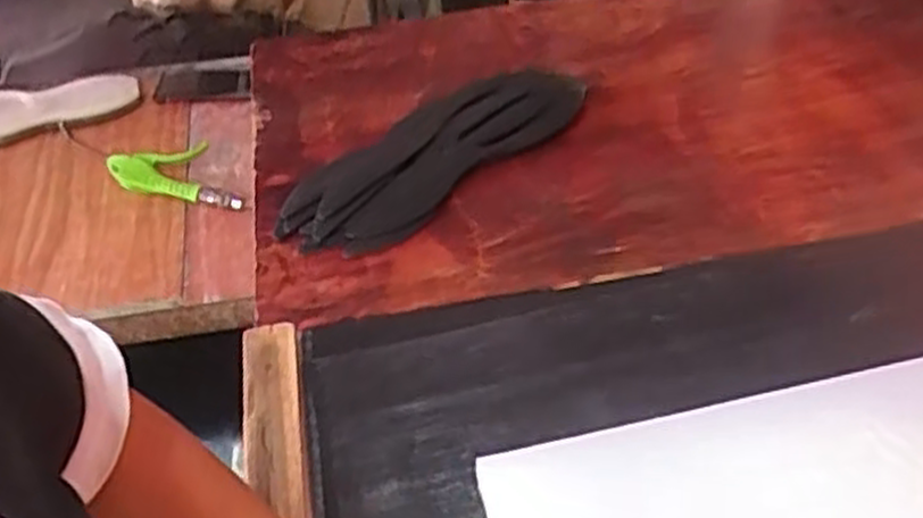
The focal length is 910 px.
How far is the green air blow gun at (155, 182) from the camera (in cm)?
106.7
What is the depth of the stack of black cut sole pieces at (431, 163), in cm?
73.3
